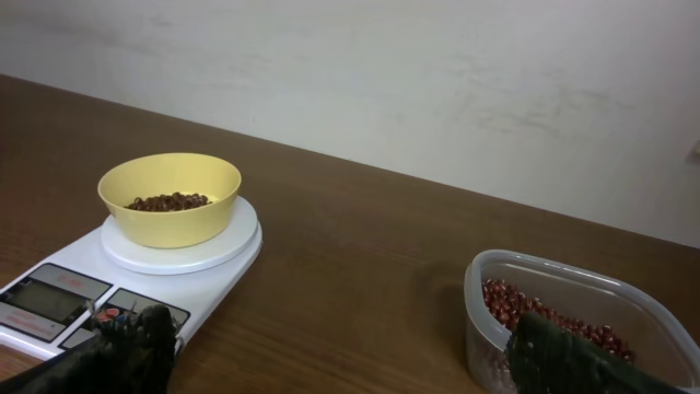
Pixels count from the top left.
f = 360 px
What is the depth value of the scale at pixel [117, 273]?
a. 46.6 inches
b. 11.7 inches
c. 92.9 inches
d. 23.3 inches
b. 11.7 inches
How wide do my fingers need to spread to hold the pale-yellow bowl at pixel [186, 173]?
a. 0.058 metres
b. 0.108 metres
b. 0.108 metres
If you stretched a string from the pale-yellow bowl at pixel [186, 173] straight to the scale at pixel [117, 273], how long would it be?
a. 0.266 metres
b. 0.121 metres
b. 0.121 metres
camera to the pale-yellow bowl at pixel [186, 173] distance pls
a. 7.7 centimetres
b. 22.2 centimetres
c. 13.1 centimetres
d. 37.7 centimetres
d. 37.7 centimetres
